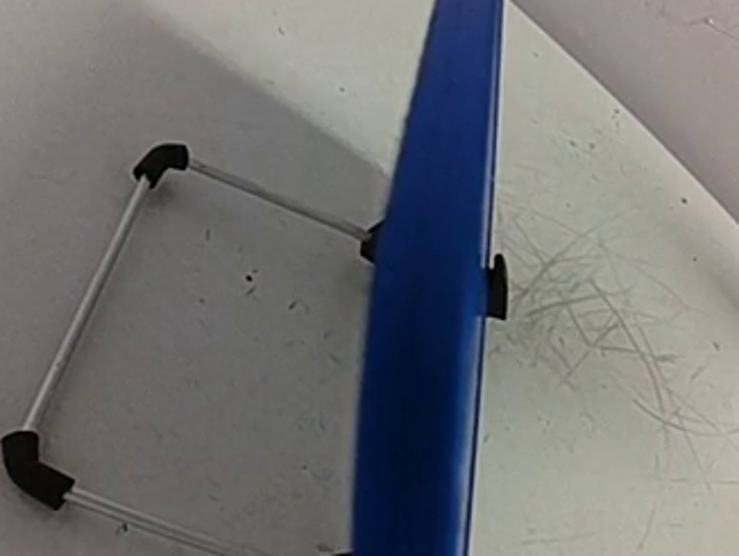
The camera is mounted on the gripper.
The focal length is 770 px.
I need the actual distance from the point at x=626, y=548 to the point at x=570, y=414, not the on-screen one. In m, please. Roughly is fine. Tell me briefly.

Somewhere around 0.07 m.

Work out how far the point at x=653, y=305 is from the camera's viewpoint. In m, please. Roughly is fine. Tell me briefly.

Looks like 0.47 m.

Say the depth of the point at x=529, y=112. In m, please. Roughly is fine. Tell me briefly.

Around 0.54 m.

